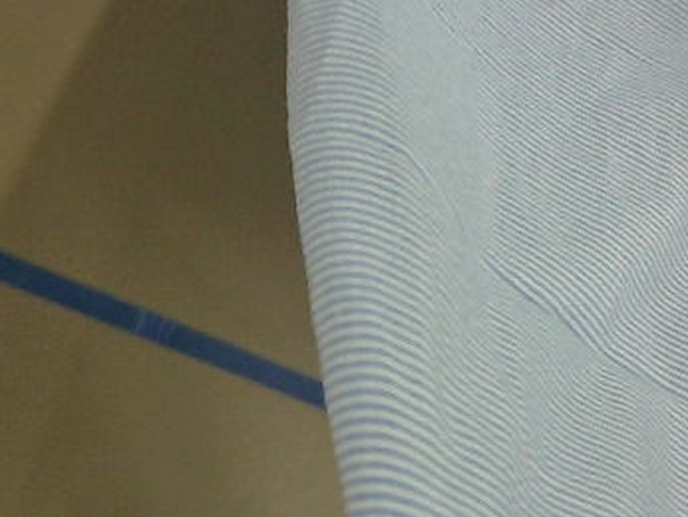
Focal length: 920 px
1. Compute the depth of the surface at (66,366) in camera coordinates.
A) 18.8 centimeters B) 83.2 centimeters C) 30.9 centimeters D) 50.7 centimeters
C
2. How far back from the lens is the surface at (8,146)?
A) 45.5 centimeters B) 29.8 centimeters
B
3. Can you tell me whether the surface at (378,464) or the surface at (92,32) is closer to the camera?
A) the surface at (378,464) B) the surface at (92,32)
A
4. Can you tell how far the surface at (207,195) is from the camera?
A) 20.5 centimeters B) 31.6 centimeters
B
